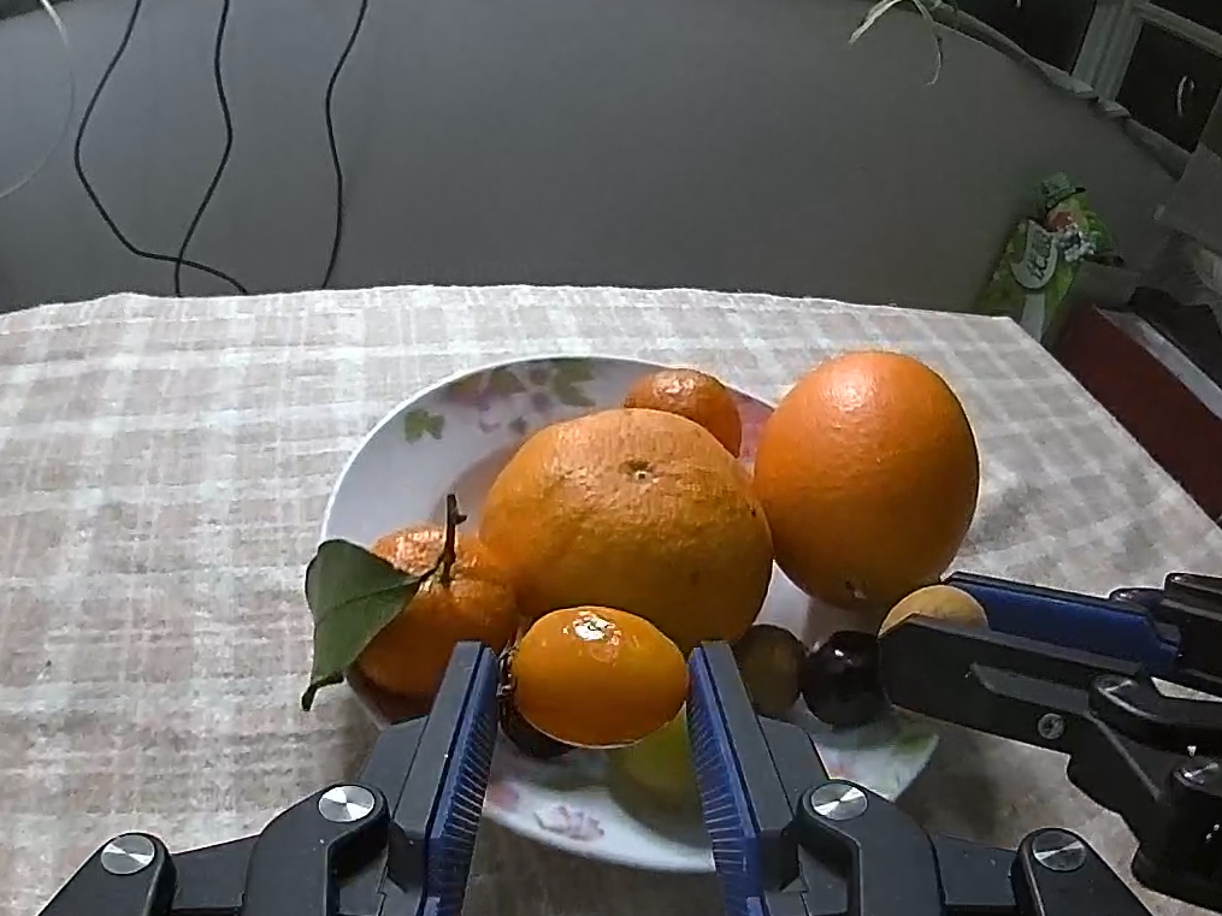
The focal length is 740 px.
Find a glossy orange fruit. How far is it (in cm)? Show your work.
Pixel: (683, 393)
Edge pixels: (642, 379), (741, 423)
Apparent size = √((741 − 642)² + (423 − 379)²) = 108 px
Actual size ≈ 3.4 cm
Distance from the camera = focal length × actual size / apparent size = 740 × 3.4 / 108 = 23.3 cm
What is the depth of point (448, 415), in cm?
22.8
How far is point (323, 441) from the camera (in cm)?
25.2
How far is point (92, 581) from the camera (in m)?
0.186
